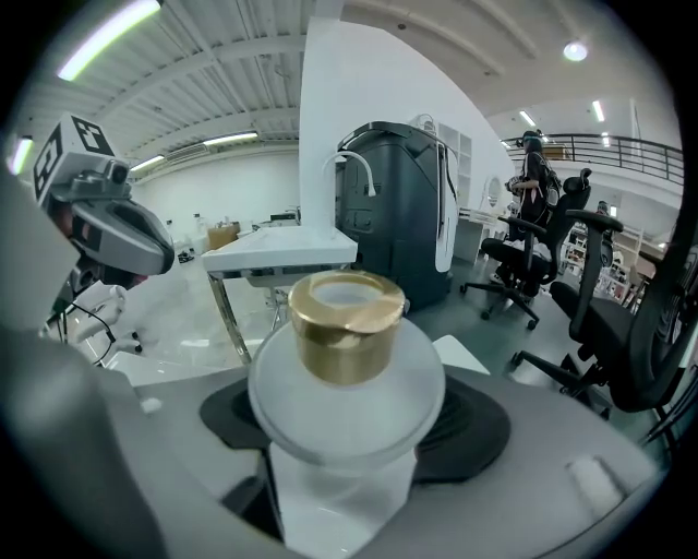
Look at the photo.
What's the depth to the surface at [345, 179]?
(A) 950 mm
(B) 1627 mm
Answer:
A
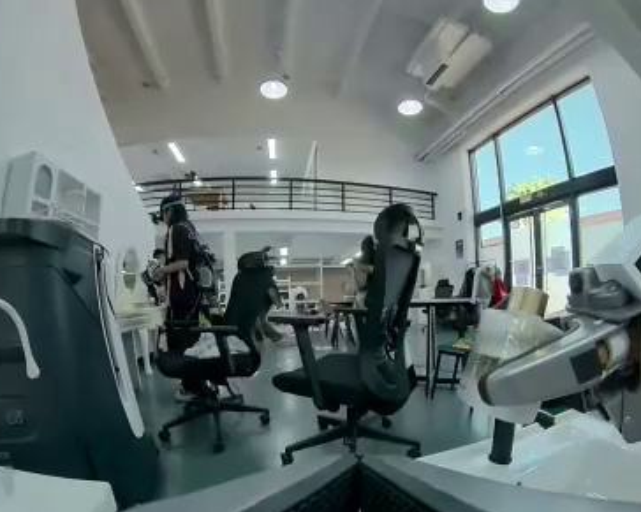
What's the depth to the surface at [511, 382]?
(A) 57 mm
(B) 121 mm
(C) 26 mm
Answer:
B
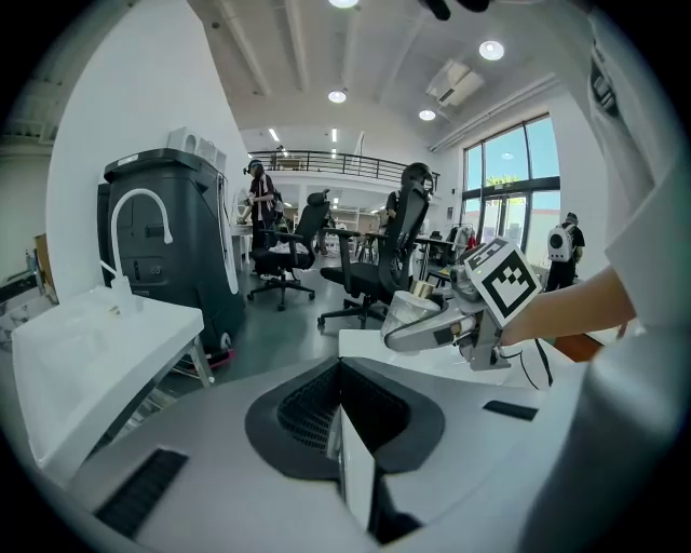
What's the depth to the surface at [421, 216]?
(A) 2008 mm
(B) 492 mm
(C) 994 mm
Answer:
C
